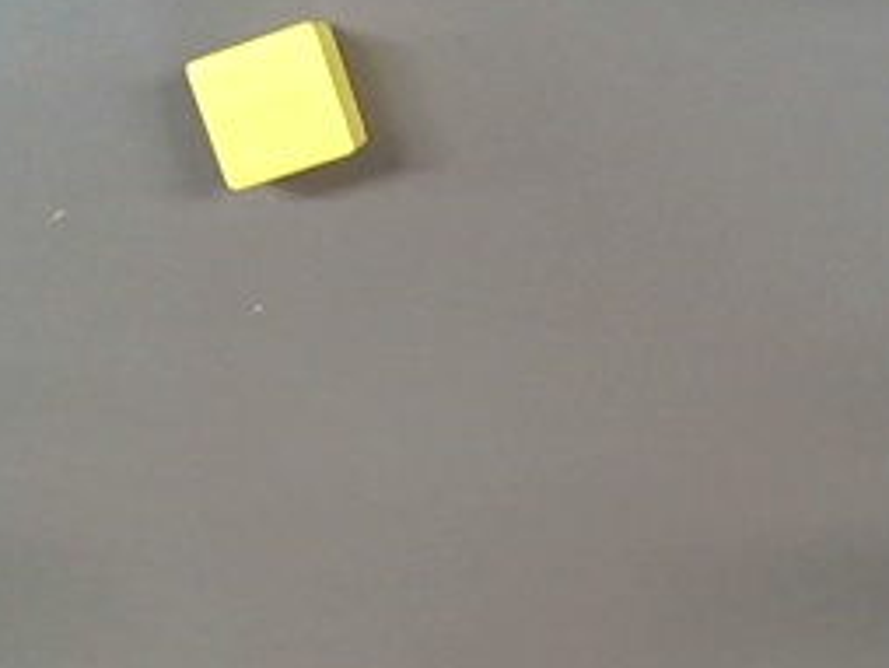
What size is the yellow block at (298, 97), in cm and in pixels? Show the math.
Real size: about 5.4 cm
Endpoints: (208, 128), (348, 81)
Size in pixels = sqrt((348 - 208)^2 + (128 - 81)^2) = 148 px
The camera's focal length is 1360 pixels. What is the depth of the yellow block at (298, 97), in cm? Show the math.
Depth = focal length * real size / size in pixels = 1360 * 5.4 / 148 = 49.6 cm
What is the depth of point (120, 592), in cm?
59.4
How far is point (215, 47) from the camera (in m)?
0.53
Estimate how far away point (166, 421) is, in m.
0.57
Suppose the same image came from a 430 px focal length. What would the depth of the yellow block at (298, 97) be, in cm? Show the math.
Depth = focal length * real size / size in pixels = 430 * 5.4 / 148 = 15.7 cm
